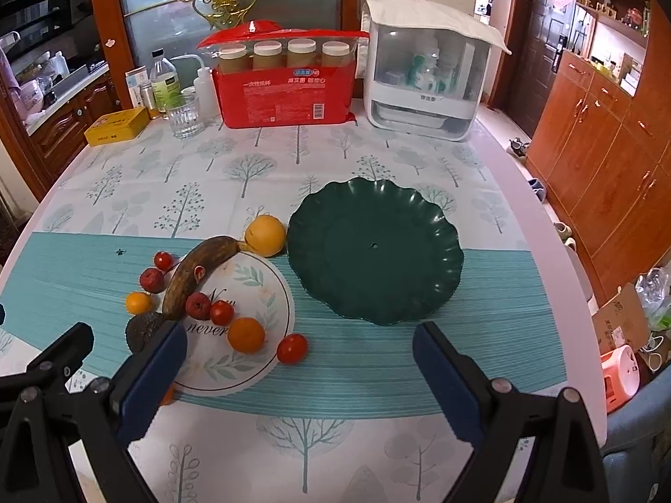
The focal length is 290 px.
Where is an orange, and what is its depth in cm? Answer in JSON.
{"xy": [245, 331], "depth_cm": 28.9}
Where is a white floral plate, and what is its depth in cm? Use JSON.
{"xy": [213, 369], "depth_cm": 29.2}
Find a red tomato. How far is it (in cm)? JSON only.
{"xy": [292, 350], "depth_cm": 28.2}
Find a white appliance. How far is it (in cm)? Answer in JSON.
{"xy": [428, 55], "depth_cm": 44.6}
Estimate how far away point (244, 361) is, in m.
0.299
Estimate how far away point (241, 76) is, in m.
0.488
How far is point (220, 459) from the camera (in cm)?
22.8
